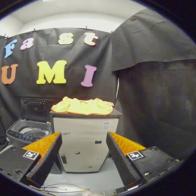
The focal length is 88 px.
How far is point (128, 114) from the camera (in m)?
0.792
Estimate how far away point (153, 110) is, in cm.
49.1
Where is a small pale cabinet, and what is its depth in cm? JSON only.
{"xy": [85, 144], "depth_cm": 46.4}
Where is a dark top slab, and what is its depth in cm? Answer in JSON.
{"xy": [116, 113], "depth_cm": 45.3}
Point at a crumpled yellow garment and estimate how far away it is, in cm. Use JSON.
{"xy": [83, 106], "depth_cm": 49.0}
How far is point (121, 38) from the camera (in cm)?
63.9
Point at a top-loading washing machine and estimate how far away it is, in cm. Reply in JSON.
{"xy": [29, 133], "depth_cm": 59.8}
